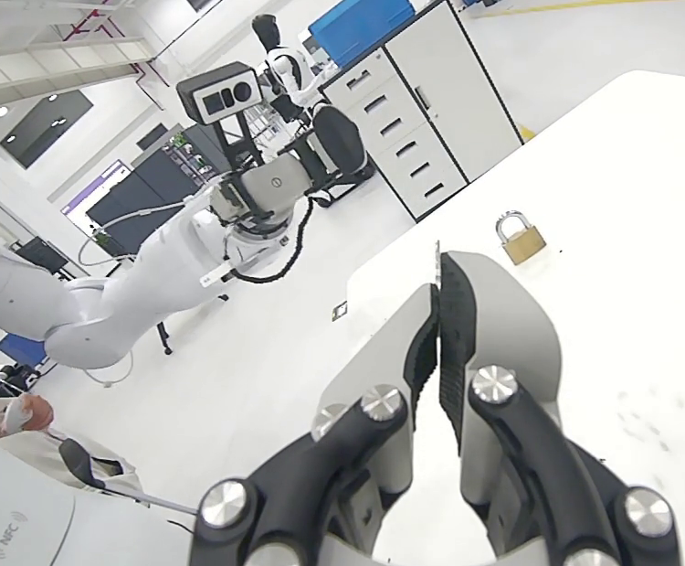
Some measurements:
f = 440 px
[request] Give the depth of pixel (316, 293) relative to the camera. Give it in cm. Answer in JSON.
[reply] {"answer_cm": 291.1}
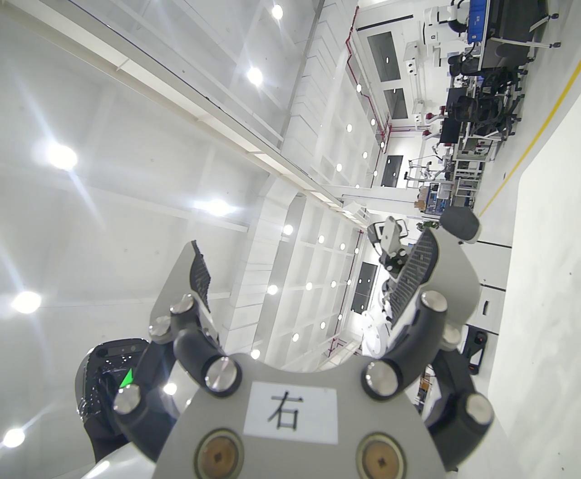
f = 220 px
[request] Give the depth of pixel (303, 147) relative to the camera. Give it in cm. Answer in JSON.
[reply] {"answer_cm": 475.8}
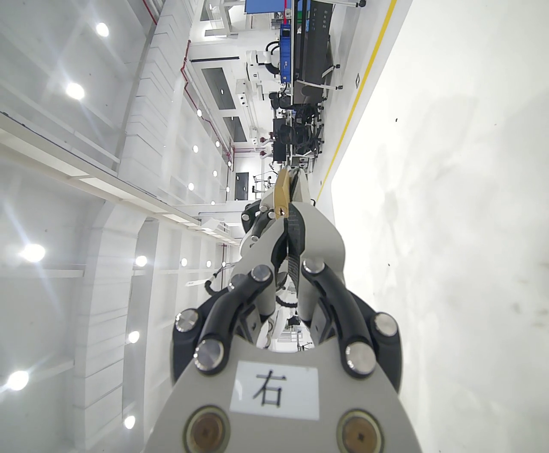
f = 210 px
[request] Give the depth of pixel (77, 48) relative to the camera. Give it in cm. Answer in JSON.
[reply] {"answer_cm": 291.3}
